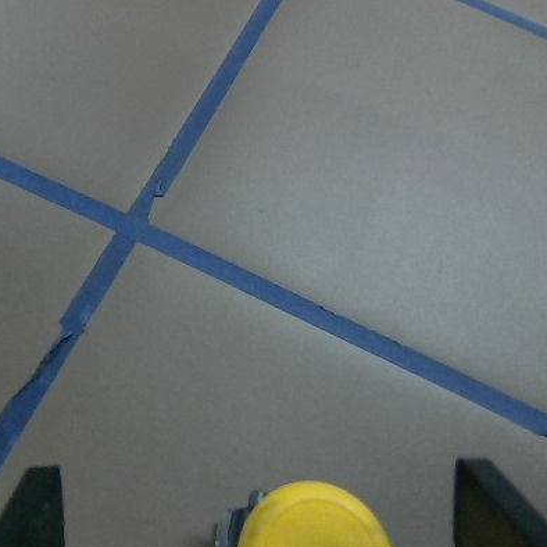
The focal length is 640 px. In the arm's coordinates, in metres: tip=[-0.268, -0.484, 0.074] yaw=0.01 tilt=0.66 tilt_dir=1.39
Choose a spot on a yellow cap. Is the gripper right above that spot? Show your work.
Yellow cap: at (317, 539)
Where the gripper would land: (212, 526)
Gap right in the image ≈ 0.013 m
Gap up in the image ≈ -0.014 m
Image right, in the arm's axes = (cos(yaw), sin(yaw)) = (cos(0.01), sin(0.01)) = (1.000, 0.010)
Image up, in the arm's axes = (-sin(yaw), cos(yaw)) = (-0.010, 1.000)
Move = gap right × image right + gap up × image up = 0.013 × (1.000, 0.010) + (-0.014) × (-0.010, 1.000) = (0.013, -0.014) m
Goal = tip + move = (-0.268, -0.484) + (0.013, -0.014) = (-0.255, -0.498) m
Distance to move = √(0.013² + (-0.014)²) = 0.019 m
Lined up (within 0.02 m)? 0.019 < 0.02, so yes
